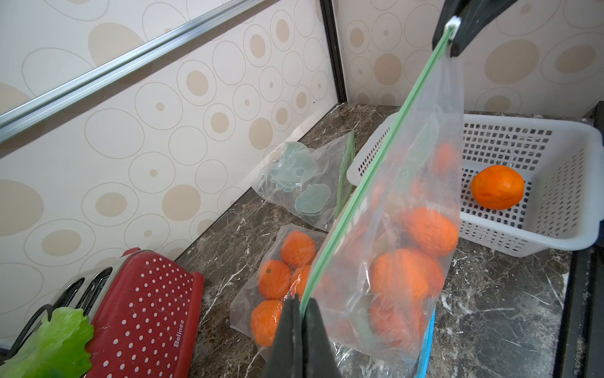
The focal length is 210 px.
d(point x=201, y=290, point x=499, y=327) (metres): 0.551
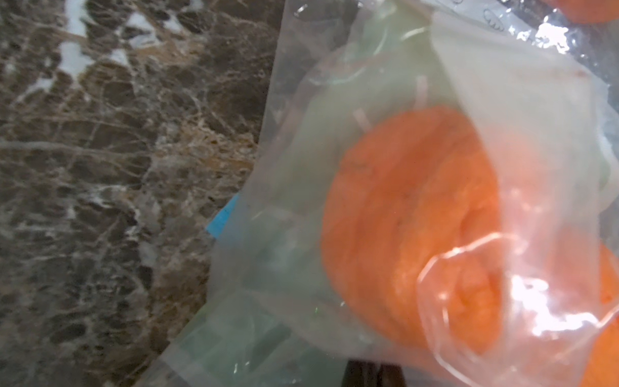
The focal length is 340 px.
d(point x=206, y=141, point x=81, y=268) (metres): 0.051
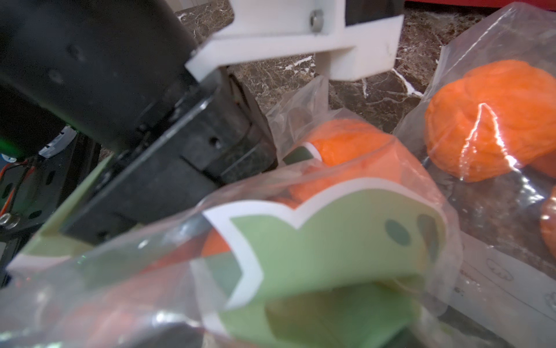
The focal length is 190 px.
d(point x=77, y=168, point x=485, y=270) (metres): 0.348
